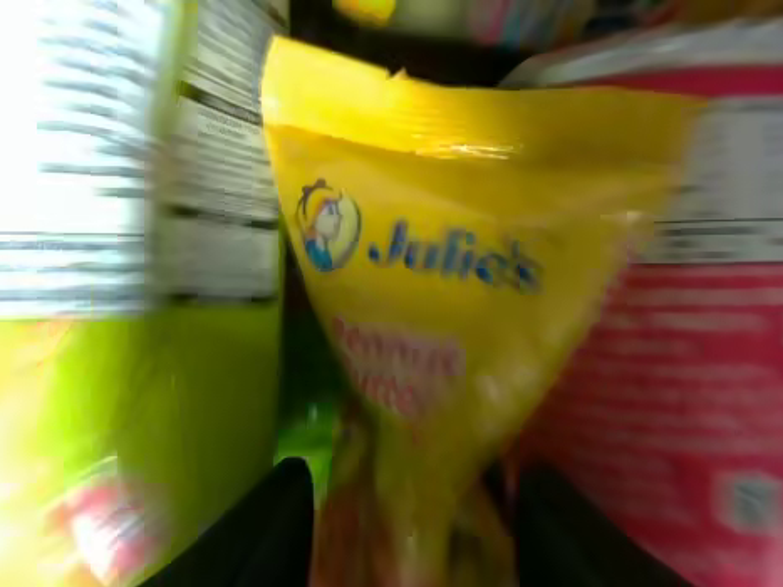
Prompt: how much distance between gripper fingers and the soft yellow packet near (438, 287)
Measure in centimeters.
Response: 3.8

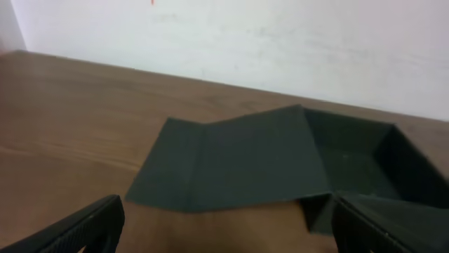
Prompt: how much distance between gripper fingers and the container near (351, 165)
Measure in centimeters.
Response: 40.7

